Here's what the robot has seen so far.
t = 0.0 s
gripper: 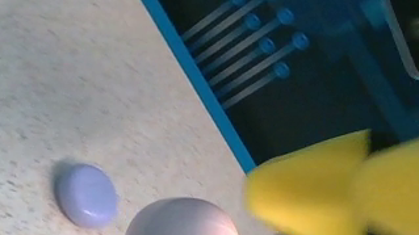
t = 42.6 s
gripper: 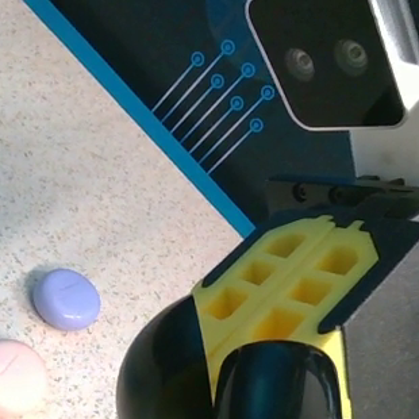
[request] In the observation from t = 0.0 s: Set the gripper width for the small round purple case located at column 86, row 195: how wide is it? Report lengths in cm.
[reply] I'd put it at 4.7 centimetres.
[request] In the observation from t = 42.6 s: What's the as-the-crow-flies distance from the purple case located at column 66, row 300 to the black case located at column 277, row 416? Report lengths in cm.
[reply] It comes to 34.0 centimetres.
